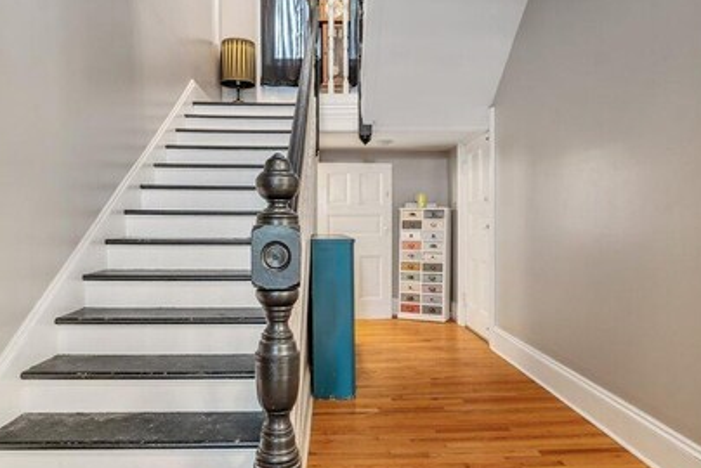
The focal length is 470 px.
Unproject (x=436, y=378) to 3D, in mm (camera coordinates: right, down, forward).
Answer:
(508, 857, 2953)

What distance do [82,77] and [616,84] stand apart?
2333 millimetres

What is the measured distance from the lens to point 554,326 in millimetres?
2665

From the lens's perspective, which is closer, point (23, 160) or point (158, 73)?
point (23, 160)

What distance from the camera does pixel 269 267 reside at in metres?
1.13

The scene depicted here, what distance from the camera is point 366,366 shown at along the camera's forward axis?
10.5 feet

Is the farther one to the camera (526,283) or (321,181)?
(321,181)

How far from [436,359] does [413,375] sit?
1.35ft

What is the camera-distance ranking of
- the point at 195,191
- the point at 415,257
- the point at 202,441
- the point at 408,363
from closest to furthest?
the point at 202,441 < the point at 195,191 < the point at 408,363 < the point at 415,257

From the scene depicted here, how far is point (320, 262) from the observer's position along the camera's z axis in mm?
2527

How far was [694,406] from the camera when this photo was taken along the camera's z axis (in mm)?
1647

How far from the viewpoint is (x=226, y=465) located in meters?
1.49

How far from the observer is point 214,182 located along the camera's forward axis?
117 inches

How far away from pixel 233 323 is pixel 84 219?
893 mm

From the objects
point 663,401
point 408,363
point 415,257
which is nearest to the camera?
point 663,401

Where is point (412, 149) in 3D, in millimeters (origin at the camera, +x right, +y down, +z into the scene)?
(634, -893, 4929)

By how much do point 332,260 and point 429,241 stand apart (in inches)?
93.8

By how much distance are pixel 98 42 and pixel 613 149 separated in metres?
2.41

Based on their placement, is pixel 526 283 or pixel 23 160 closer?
pixel 23 160

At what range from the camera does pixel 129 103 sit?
8.59 ft

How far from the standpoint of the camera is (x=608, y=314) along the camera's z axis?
2132 millimetres

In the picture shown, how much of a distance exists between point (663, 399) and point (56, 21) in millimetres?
2725

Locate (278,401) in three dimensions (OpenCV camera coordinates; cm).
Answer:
(-18, 40, 118)
